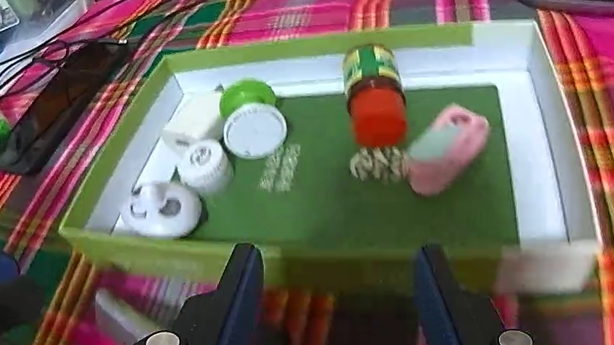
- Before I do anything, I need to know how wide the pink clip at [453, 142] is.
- 1 inch.
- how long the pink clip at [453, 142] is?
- 2 inches.
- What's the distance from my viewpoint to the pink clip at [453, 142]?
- 8 inches.
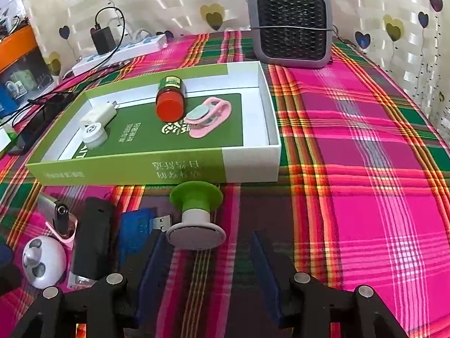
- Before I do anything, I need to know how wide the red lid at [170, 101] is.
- 1 inch.
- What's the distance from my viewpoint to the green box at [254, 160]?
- 6 inches.
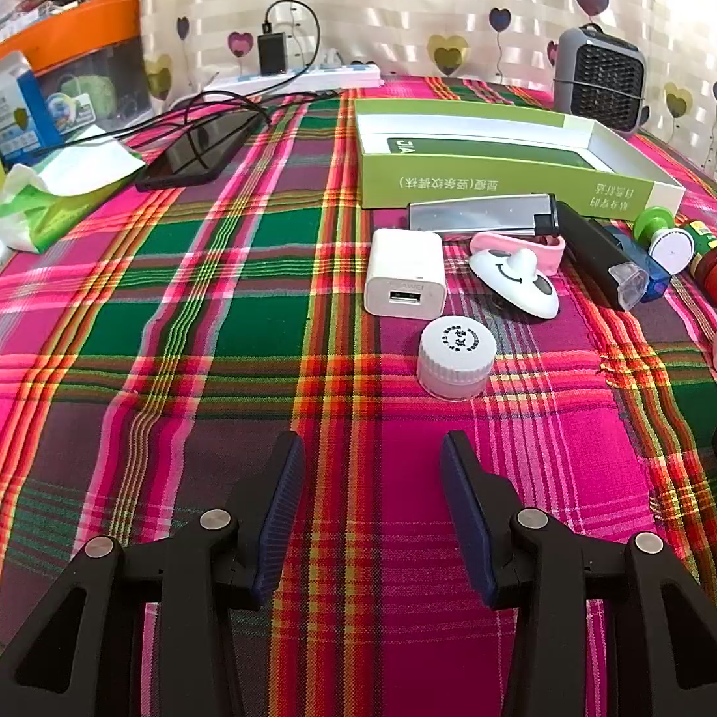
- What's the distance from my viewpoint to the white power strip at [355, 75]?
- 18 inches.
